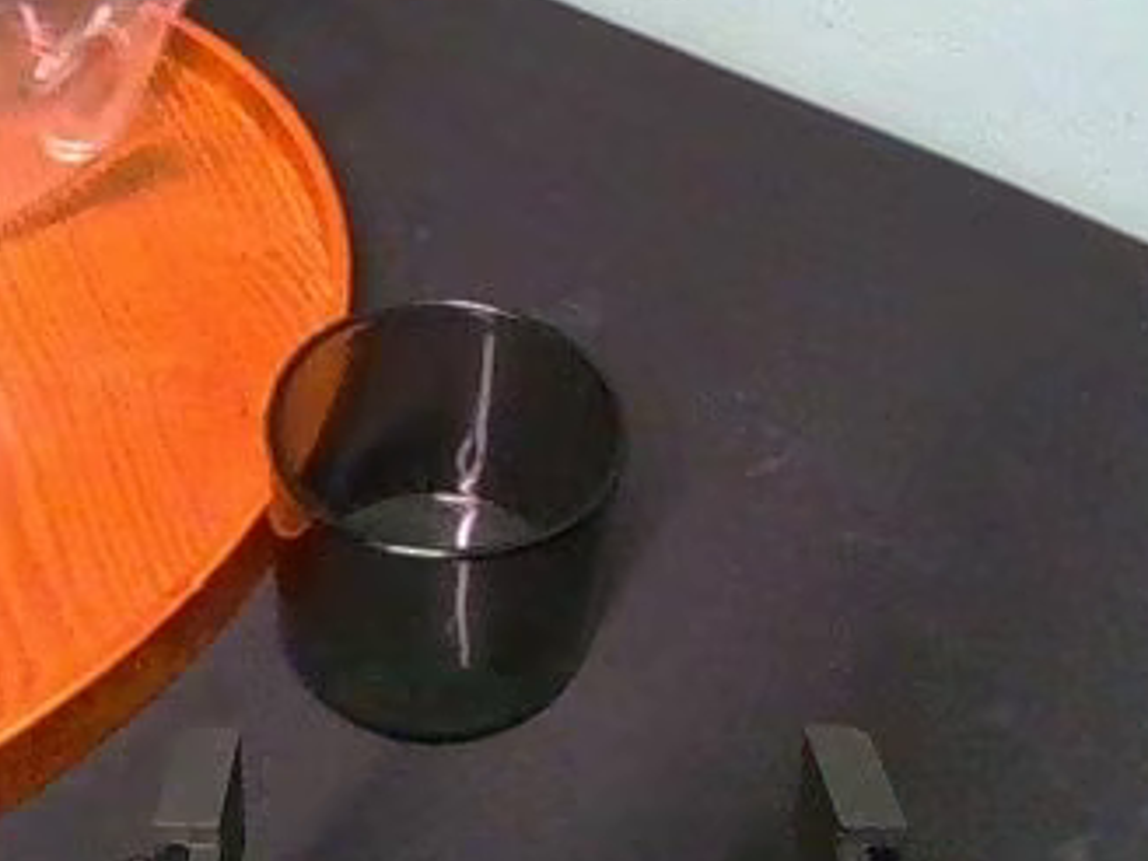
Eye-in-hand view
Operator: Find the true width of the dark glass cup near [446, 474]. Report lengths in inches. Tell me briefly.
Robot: Close to 2.3 inches.
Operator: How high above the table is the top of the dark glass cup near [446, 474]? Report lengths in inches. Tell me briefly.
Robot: Its top is 2.3 inches up.
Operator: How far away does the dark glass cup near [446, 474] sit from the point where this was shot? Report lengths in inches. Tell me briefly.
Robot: Approximately 11.9 inches.
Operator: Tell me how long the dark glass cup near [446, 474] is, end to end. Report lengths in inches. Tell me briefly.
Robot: It comes to about 3.3 inches.
